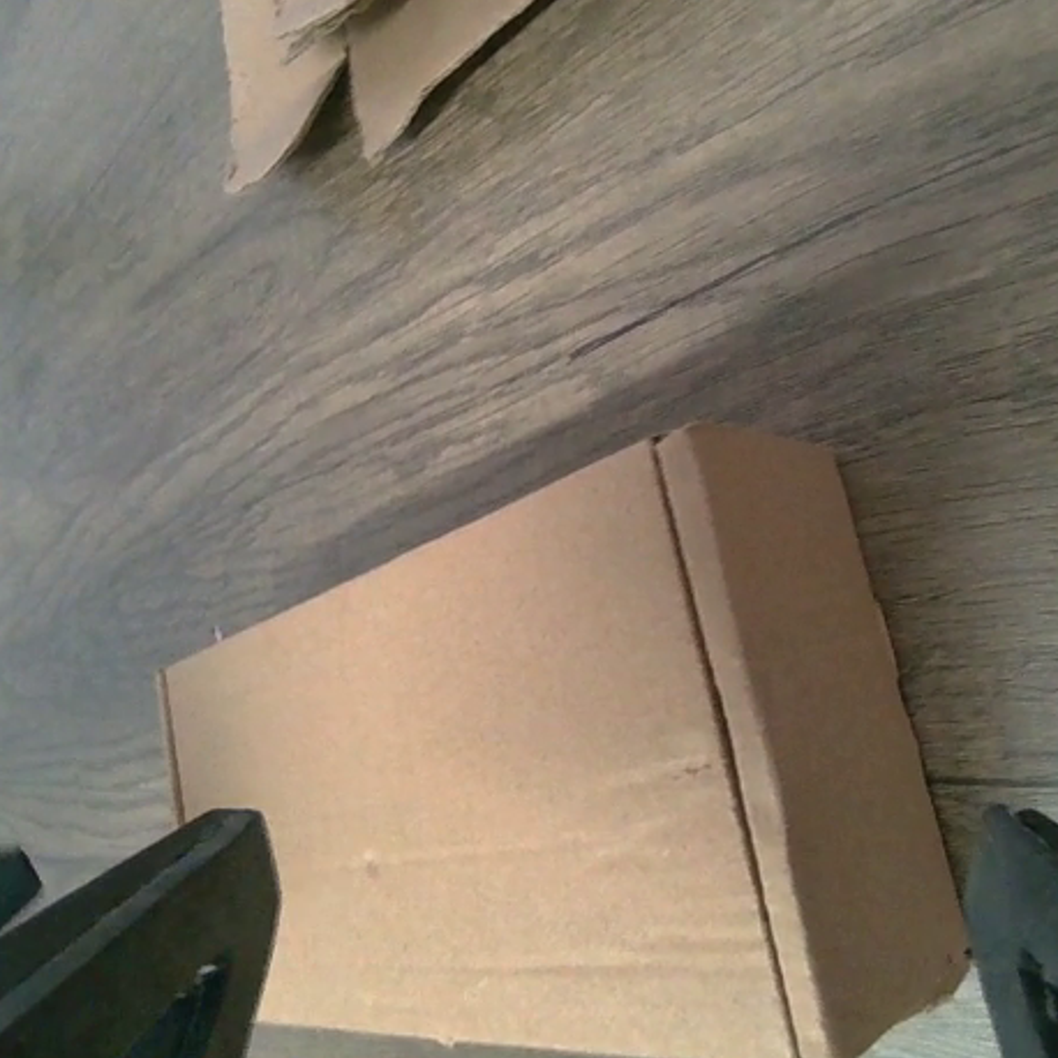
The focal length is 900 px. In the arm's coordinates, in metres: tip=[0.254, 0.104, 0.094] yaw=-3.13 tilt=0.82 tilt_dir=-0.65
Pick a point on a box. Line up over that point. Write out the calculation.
Box: pixel (578, 768)
Spot straight below the gripper: (805, 792)
Gap right in the picture ≈ -0.036 m
Gap up in the picture ≈ -0.001 m
Picture right, in the arm's axes = (cos(yaw), sin(yaw)) = (cos(-3.13), sin(-3.13)) = (-1.000, -0.012)
Picture up, in the arm's axes = (-sin(yaw), cos(yaw)) = (0.012, -1.000)
Move = gap right · picture right + gap up · picture up = -0.036 · (-1.000, -0.012) + (-0.001) · (0.012, -1.000) = (0.036, 0.001) m
Target = tip + move = (0.254, 0.104) + (0.036, 0.001) = (0.290, 0.105) m
Distance to move = √(0.036² + 0.001²) = 0.036 m
Lined up to begin with (within 0.02 m)? 0.036 ≥ 0.02, so no
